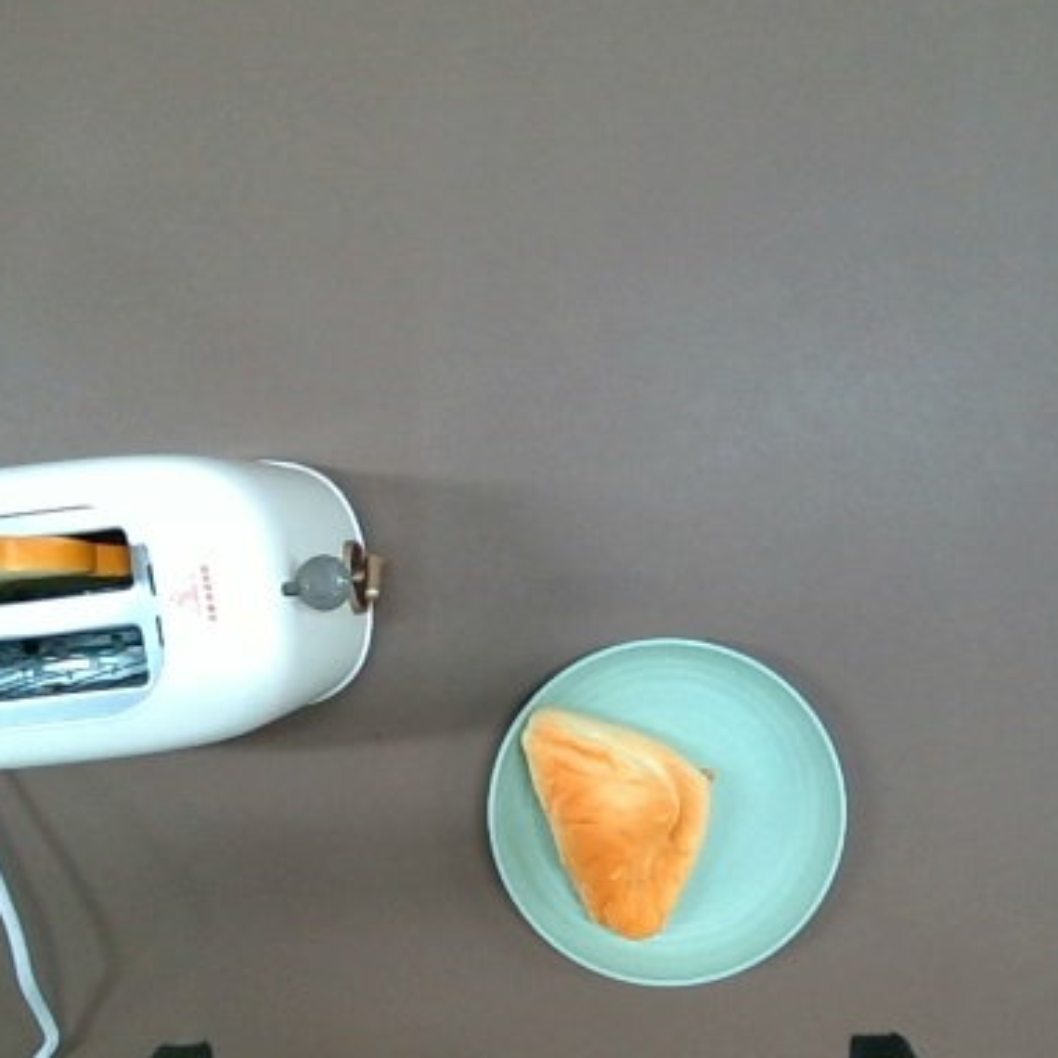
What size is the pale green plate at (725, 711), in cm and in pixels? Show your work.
Actual span ~ 20.0 cm
Opposite edges: (488, 811), (845, 811)
Span in the image = 845 - 488 = 357 px
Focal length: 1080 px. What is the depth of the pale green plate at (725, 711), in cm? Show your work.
Depth = focal length * actual span / span in the image = 1080 * 20.0 / 357 = 60.5 cm
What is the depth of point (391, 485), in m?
0.602
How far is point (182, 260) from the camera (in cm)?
59.1
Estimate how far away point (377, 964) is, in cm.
63.6
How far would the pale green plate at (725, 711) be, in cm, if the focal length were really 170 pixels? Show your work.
Depth = focal length * actual span / span in the image = 170 * 20.0 / 357 = 9.5 cm
